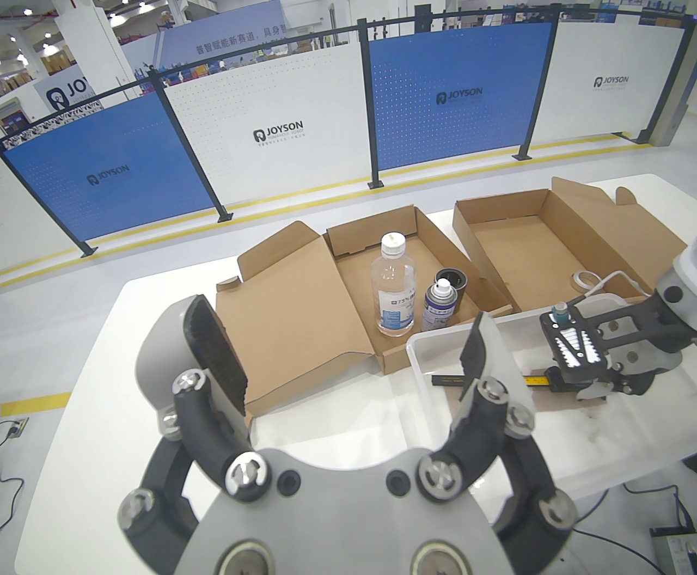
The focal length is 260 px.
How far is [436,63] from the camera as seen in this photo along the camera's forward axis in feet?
6.096

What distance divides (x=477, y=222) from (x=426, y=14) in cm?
213.7

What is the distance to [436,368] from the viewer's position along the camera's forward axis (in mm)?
397

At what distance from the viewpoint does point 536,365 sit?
38.0 centimetres

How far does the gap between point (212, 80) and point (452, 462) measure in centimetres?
253.7

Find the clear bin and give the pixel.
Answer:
(436,337)

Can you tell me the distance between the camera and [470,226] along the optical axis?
1.977ft

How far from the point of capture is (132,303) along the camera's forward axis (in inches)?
23.93

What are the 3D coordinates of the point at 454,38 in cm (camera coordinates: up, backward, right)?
(189.1, -174.9, 80.6)

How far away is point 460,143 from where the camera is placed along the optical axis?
2.324 meters

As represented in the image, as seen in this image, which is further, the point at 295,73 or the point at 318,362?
the point at 295,73

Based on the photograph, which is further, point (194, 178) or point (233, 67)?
point (194, 178)

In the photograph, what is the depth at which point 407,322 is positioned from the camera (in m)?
0.416

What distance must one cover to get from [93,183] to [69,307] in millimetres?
1068

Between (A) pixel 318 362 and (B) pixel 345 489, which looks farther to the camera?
(A) pixel 318 362

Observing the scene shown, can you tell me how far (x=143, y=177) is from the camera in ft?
7.008

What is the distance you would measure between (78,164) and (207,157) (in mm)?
1050

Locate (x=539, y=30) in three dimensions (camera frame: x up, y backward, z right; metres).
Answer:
(2.025, -1.725, 1.475)
